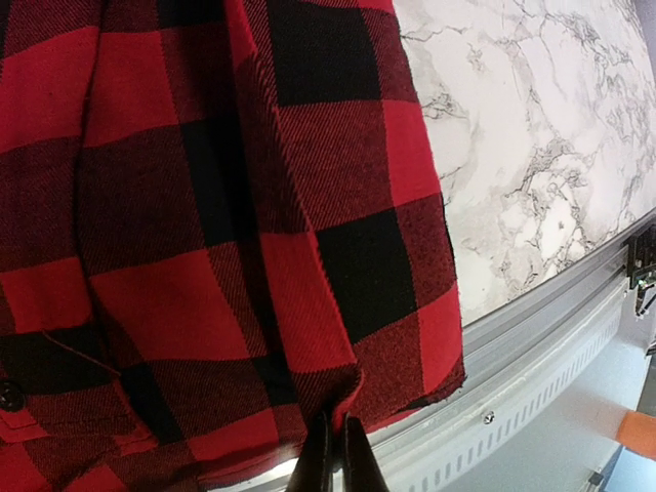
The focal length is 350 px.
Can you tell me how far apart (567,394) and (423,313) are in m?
0.277

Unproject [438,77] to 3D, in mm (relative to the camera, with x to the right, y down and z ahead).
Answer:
(51, -86, 151)

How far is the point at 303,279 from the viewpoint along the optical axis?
0.099 m

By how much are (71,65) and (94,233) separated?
54mm

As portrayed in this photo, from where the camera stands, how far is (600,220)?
0.250 meters

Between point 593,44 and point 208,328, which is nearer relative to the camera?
point 208,328

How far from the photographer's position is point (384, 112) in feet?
0.355

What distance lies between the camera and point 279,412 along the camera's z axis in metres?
0.124

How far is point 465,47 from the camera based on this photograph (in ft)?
0.516

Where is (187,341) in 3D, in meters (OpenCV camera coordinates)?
(-0.049, 0.029, 0.105)

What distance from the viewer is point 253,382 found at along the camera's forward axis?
11.8 cm

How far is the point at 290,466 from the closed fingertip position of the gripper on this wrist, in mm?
71

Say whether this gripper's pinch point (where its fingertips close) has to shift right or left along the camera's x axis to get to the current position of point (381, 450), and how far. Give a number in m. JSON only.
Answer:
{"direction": "right", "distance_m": 0.025}

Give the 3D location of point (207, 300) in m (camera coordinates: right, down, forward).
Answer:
(-0.040, 0.015, 0.105)

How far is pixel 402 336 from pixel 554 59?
24.1 cm

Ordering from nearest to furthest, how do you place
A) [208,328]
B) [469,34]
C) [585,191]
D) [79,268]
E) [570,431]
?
[79,268], [208,328], [469,34], [585,191], [570,431]

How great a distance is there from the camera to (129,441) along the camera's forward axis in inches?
3.80

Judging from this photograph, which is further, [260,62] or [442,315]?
[442,315]

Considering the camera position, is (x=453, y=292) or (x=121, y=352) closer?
(x=121, y=352)

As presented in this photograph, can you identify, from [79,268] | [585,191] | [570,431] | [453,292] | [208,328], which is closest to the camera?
[79,268]

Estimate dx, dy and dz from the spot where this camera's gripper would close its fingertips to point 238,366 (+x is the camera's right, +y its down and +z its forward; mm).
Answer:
(-35, -13, 21)

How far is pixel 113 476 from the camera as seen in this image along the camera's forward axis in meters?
0.101

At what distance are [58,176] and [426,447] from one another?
0.728 ft

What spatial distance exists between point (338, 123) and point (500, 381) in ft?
0.654

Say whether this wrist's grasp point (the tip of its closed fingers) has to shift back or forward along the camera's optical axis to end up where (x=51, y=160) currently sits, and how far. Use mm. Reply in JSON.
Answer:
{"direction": "back", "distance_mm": 17}

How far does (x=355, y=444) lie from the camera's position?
0.246ft

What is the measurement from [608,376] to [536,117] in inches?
14.65
